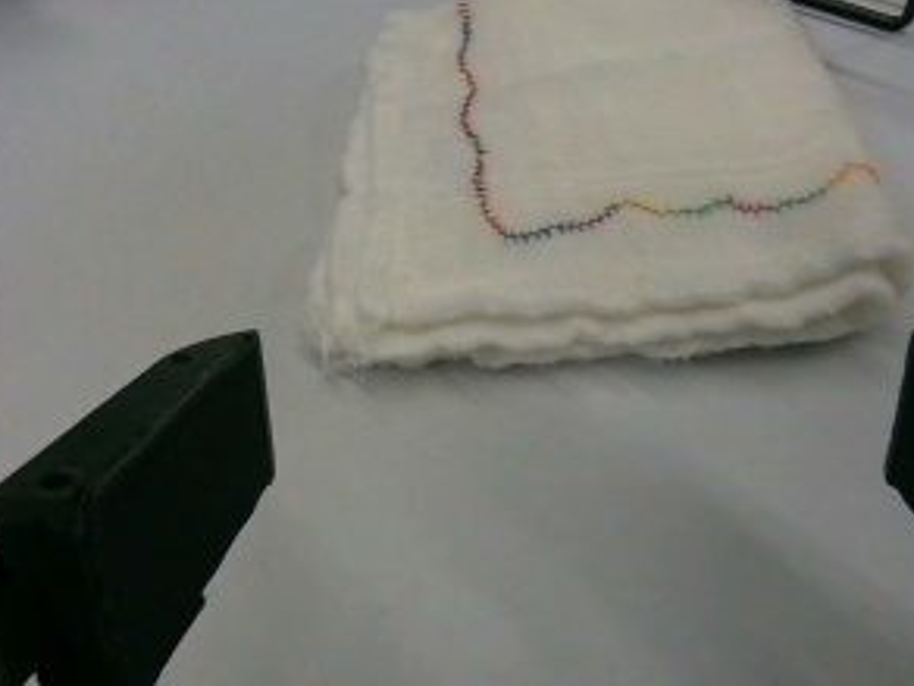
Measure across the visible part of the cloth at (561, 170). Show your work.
Actual size ≈ 13.3 cm
Edges: (343, 188), (861, 147)
Apparent size = sqrt((861 - 343)^2 + (188 - 147)^2) = 520 px
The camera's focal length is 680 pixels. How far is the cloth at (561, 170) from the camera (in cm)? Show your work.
Depth = focal length * actual size / apparent size = 680 * 13.3 / 520 = 17.4 cm
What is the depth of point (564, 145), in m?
0.180
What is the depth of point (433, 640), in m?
0.130
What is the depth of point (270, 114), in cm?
23.9
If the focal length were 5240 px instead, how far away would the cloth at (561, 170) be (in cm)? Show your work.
Depth = focal length * actual size / apparent size = 5240 * 13.3 / 520 = 134.0 cm
